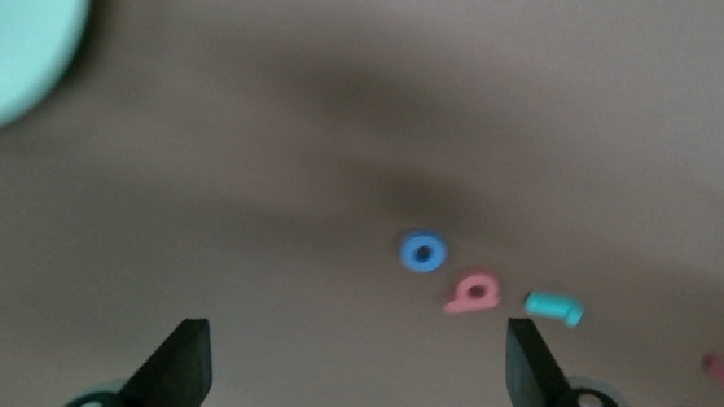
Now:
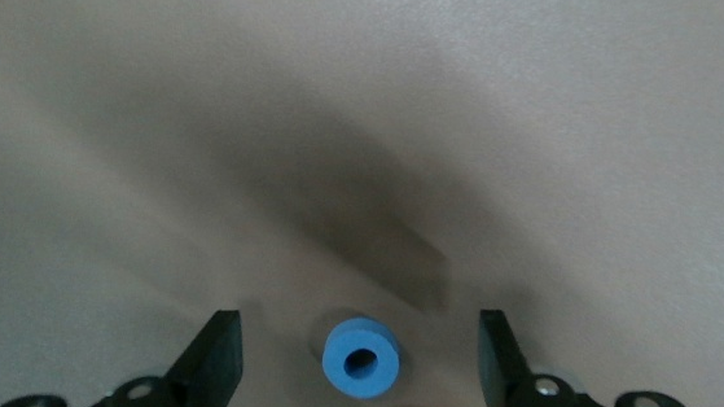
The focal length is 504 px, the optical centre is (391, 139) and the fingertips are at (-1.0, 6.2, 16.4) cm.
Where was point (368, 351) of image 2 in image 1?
[427, 247]
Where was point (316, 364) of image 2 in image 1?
[394, 260]
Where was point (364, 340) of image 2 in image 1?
[424, 241]
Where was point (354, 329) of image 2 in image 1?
[418, 236]
